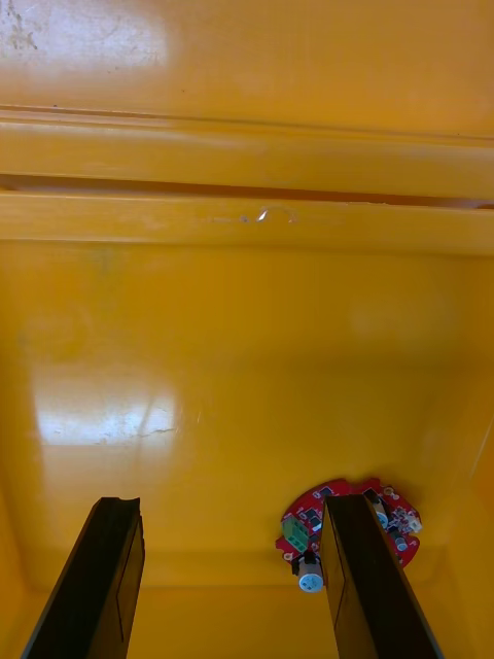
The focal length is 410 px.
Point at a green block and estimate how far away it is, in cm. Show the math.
Location: (292, 529)
Opposite edges: (288, 540), (304, 525)
Span in pixels = √((304 − 288)² + (540 − 525)²) = 22 px
Actual span ≈ 1.5 cm
Depth = focal length × actual span ÷ span in pixels = 410 × 1.5 ÷ 22 = 28.0 cm
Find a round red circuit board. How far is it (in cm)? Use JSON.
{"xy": [309, 509], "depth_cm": 26.0}
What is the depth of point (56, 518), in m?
0.259
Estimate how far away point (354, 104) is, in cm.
17.1
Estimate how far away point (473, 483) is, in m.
0.259
